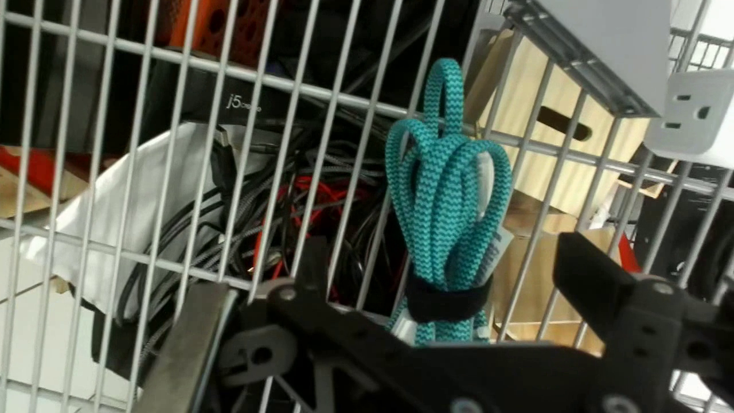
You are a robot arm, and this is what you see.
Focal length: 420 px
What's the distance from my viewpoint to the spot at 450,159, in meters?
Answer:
Close to 0.169 m.
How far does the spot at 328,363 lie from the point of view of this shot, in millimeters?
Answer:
94 mm from the camera.
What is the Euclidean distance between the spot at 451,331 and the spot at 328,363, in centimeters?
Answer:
Looks like 9.8 cm.
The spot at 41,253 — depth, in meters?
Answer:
The spot at 41,253 sits about 0.258 m away.
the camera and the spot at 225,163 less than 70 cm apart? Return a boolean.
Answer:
true
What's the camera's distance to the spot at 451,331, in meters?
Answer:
0.180 m or so.
